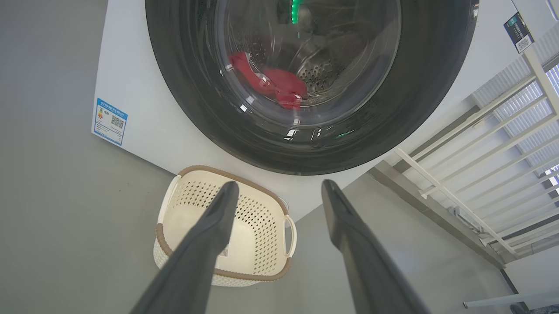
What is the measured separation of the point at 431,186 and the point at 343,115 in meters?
1.64

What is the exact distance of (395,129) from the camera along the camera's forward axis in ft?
1.26

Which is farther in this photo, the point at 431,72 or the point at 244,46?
the point at 244,46

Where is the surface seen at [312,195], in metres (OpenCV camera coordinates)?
(0.088, 0.074, 0.590)

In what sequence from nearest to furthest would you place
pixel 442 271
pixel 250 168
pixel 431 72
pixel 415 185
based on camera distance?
pixel 431 72, pixel 250 168, pixel 442 271, pixel 415 185

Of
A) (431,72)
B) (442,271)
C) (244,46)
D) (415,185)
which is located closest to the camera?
(431,72)

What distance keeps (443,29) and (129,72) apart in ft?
1.75

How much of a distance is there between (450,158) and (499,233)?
3.190 feet

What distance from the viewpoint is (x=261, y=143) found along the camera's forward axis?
43.6cm

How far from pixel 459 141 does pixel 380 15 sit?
1.53m

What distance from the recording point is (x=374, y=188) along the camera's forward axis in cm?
142.9

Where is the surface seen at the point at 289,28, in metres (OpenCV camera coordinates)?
(0.018, -0.279, 0.417)

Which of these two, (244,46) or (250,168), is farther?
(250,168)

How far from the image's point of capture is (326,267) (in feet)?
2.45

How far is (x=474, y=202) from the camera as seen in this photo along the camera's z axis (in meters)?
1.64

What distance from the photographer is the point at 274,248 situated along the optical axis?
0.54 meters

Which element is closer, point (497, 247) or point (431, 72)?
point (431, 72)

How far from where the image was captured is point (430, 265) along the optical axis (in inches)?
47.69

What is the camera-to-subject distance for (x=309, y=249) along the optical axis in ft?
2.46

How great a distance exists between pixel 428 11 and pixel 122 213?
0.67 metres

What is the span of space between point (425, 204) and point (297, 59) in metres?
1.61

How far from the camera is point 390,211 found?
4.433 ft

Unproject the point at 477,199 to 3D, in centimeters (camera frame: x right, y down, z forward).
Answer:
(154.8, 24.3, 162.6)
